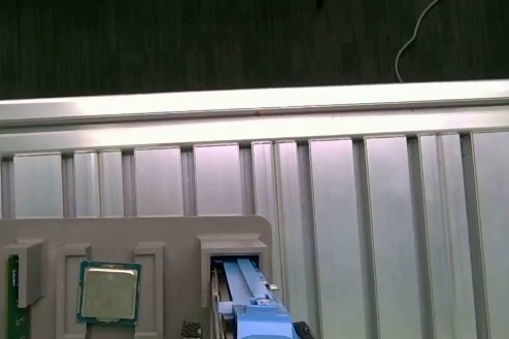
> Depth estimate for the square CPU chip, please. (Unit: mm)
approximately 247 mm
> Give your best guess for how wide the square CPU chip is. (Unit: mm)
approximately 36 mm
